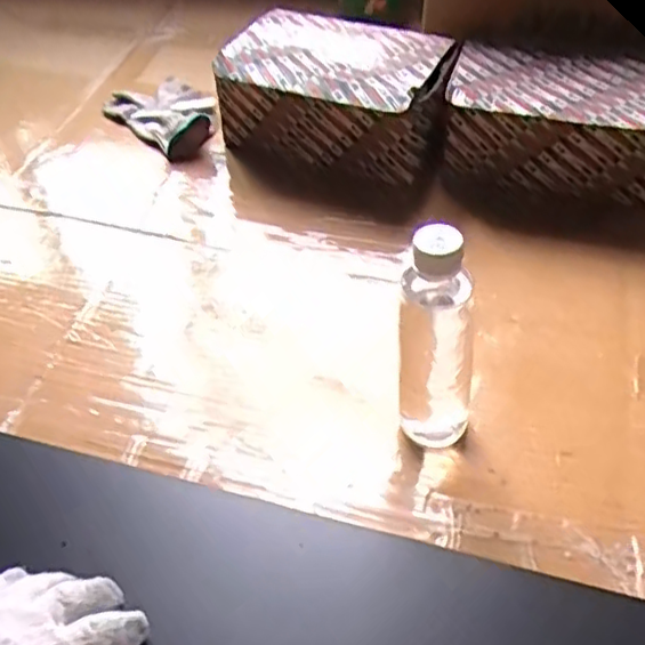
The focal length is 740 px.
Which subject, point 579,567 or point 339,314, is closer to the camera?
point 579,567

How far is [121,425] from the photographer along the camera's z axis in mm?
597

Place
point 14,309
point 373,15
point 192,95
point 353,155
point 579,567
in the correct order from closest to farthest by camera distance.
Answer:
point 579,567
point 14,309
point 353,155
point 192,95
point 373,15

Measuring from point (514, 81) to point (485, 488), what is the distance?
1.382 ft

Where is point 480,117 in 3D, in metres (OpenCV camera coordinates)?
(0.156, -0.204, 0.732)

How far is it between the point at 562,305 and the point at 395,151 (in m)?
0.236

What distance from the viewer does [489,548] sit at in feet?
1.689

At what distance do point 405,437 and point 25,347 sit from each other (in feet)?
1.178

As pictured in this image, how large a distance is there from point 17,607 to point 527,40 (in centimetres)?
73.3

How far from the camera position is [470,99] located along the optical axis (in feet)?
2.373

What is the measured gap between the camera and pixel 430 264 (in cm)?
46.6

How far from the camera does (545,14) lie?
2.620 ft

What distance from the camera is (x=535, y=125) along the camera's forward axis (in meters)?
0.715

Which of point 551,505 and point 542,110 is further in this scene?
point 542,110

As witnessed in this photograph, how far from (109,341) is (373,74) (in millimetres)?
367

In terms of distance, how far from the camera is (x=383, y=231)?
746mm

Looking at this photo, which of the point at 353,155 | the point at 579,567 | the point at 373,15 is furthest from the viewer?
the point at 373,15

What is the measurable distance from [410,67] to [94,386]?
1.433 ft

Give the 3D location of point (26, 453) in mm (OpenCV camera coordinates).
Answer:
(-247, 110, 617)

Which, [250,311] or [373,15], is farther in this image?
[373,15]

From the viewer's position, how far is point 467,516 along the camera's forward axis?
532 millimetres

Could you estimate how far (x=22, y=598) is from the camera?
1.424ft

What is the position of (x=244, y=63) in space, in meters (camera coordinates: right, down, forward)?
(-0.080, -0.268, 0.760)
